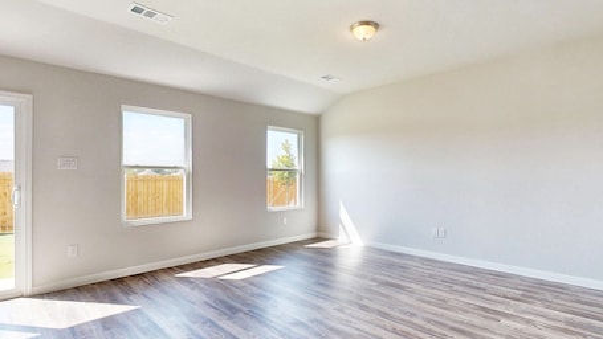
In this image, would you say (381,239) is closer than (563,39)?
No

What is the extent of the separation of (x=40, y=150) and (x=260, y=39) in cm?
256

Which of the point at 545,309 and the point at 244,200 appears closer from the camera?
the point at 545,309

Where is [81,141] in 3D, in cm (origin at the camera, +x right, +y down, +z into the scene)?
(-246, -32, 386)

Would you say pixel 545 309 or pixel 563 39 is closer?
pixel 545 309

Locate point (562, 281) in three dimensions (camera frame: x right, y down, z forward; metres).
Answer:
(2.92, 1.26, 3.73)

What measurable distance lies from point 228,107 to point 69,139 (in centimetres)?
214

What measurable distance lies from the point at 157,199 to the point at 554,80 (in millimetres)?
5052

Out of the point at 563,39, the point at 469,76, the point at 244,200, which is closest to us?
the point at 563,39

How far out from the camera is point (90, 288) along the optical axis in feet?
12.1

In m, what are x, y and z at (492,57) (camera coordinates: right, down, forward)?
(2.36, -1.38, 4.19)

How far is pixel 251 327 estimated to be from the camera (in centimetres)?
272

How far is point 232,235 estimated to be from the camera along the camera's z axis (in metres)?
5.28

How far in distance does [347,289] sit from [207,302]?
144cm

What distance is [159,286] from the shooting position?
372cm

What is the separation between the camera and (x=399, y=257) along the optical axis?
4.91 metres

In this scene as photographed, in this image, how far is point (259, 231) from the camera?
5638mm

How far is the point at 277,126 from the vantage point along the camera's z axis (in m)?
5.94

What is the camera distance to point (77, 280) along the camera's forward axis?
12.3 ft

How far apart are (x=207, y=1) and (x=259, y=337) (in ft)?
8.94

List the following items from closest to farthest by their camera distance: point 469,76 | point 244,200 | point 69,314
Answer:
1. point 69,314
2. point 469,76
3. point 244,200

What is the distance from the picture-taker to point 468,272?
4177mm

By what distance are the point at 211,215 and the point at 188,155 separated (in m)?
0.93
